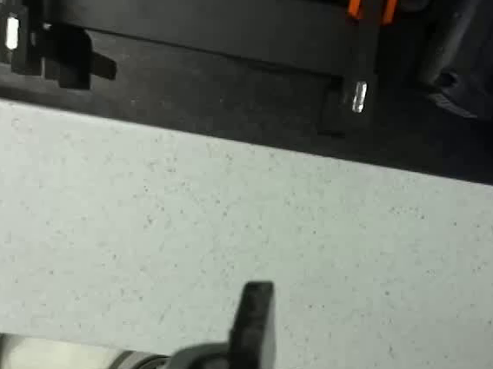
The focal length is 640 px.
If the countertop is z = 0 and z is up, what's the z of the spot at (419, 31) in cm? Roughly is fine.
0 cm
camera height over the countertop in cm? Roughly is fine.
42 cm
